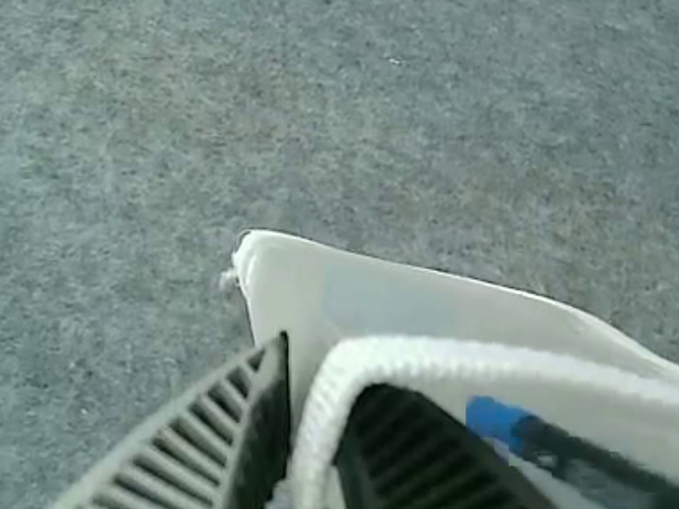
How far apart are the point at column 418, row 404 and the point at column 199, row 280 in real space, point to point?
19.7 cm.
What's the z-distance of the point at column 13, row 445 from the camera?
26.9 cm.
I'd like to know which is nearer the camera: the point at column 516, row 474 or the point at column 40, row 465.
The point at column 516, row 474.
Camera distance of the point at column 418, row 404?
11.6 cm.
